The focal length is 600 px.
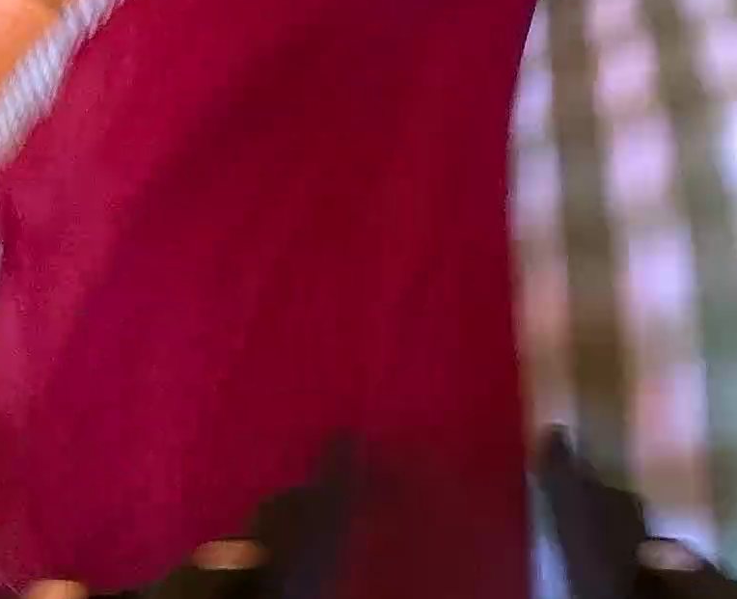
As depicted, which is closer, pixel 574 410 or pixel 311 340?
pixel 574 410

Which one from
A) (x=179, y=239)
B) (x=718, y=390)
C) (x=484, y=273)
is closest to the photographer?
(x=718, y=390)

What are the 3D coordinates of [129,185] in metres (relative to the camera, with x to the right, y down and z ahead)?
(-0.119, -0.055, 0.271)

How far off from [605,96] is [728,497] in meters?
0.133

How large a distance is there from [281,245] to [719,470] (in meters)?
0.161

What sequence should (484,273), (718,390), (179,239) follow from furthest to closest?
(179,239) → (484,273) → (718,390)

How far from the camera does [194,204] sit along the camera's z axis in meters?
0.243

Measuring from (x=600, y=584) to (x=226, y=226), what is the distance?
190mm

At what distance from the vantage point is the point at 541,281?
0.566 feet

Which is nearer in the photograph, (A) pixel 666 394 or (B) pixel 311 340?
(A) pixel 666 394

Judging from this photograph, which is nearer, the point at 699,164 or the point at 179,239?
the point at 699,164

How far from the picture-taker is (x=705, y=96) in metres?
0.158

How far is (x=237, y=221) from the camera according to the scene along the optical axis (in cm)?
22.7

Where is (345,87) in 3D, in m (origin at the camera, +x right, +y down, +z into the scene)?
(-0.011, -0.087, 0.232)

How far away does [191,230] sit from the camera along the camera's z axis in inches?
9.37

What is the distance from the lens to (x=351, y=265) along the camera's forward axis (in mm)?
199

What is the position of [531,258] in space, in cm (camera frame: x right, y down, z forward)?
(5.0, -1.3, 17.7)

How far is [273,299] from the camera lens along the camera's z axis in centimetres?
20.6

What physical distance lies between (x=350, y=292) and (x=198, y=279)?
6.9 centimetres

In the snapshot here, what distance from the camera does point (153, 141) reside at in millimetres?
274

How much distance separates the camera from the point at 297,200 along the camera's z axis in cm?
21.9

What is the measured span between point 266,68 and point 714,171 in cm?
19.4

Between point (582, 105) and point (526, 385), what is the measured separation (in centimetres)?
9.8
